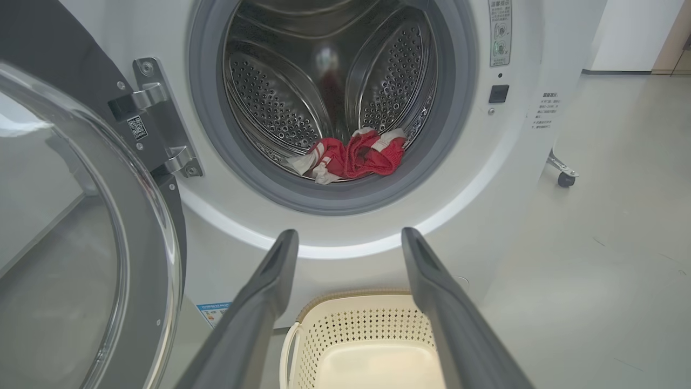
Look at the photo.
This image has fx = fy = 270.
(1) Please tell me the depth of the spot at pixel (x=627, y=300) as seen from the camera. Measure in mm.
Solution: 555 mm
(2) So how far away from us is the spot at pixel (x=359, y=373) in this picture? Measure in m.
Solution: 0.461 m
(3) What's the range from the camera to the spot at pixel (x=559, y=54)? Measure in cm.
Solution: 26.6 cm
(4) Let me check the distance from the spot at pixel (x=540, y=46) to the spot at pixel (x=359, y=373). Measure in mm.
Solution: 537 mm
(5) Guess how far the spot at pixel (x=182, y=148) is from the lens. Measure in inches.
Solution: 11.5 in
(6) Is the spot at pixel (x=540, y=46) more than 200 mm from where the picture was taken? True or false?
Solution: True
